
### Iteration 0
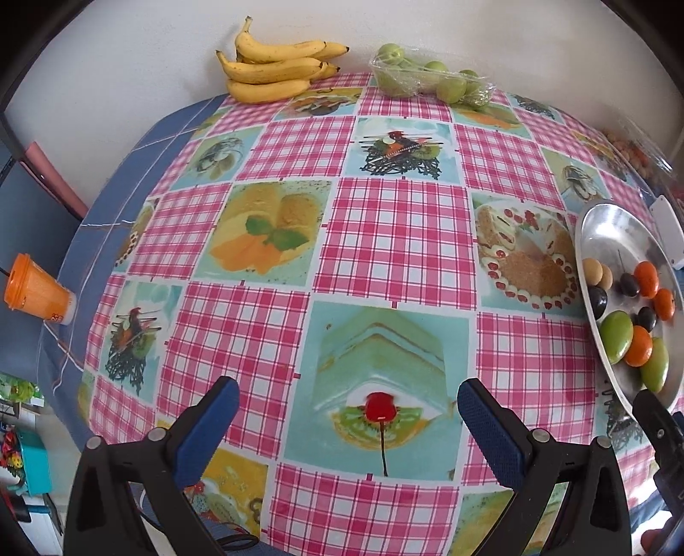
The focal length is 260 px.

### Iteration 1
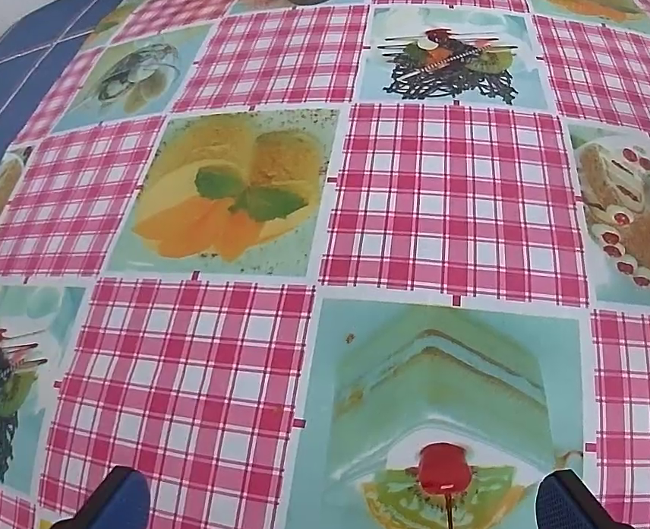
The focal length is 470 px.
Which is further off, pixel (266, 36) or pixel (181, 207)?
pixel (266, 36)
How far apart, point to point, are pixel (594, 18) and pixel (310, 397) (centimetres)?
36.4 cm
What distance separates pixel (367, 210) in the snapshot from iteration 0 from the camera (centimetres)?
22.1 cm
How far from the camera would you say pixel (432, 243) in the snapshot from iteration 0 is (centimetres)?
20.3 cm
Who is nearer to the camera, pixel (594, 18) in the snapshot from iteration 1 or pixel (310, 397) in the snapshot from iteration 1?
pixel (310, 397) in the snapshot from iteration 1
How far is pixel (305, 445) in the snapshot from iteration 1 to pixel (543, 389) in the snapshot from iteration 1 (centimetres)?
10.0 cm
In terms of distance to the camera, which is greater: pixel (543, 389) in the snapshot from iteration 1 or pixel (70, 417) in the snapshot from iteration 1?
pixel (70, 417) in the snapshot from iteration 1
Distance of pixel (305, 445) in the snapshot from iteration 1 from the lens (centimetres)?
17.4 cm
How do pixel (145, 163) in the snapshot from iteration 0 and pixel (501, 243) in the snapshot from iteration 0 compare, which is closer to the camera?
pixel (501, 243) in the snapshot from iteration 0
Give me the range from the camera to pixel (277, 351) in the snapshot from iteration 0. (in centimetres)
18.3 cm
